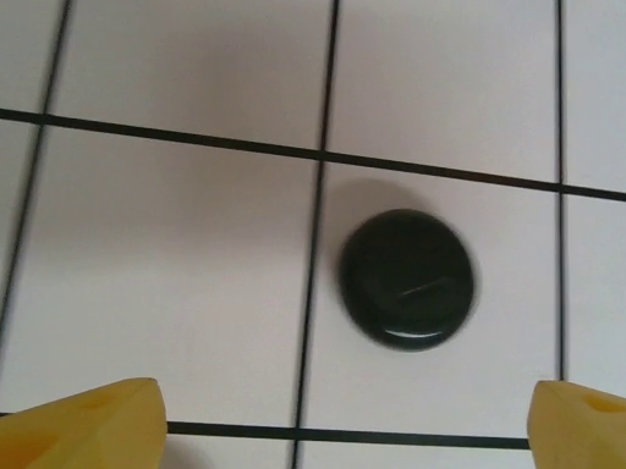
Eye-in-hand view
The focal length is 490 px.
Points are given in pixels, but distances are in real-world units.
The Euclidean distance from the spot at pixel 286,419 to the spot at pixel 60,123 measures 13.1cm.
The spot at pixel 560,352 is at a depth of 18.2cm.
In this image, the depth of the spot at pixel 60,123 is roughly 17.5cm.
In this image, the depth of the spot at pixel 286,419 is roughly 16.7cm.
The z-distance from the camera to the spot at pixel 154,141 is 17.7cm.
